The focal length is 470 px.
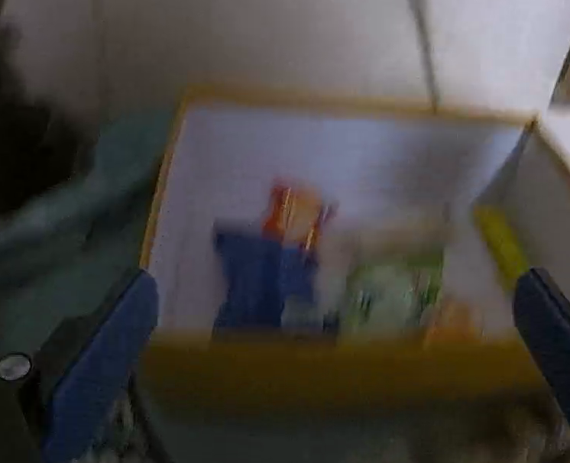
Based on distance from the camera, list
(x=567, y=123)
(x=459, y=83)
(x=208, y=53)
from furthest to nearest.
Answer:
(x=567, y=123)
(x=459, y=83)
(x=208, y=53)

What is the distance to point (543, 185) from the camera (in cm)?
37.8

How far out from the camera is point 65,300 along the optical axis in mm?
346

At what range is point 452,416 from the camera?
0.308 m

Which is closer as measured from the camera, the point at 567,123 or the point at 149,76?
the point at 149,76

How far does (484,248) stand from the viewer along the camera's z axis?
43.2 cm

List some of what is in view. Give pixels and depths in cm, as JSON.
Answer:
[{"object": "yellow-rimmed white box", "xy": [334, 366], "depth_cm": 23.5}, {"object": "yellow bar", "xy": [498, 246], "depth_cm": 41.8}]

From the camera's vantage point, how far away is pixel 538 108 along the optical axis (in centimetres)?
46.2

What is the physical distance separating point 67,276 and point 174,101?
190 mm

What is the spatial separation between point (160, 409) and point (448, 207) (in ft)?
1.093

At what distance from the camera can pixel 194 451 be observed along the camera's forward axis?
11.38 inches

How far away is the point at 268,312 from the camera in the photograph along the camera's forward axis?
33.3 centimetres

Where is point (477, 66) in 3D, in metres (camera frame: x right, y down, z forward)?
(0.191, -0.160, 0.417)

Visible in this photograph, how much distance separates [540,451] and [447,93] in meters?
0.345

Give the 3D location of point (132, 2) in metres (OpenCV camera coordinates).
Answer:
(-0.134, -0.186, 0.349)

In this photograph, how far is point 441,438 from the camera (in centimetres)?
29.4

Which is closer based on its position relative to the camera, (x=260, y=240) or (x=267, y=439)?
(x=267, y=439)

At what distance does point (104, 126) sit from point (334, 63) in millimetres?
235
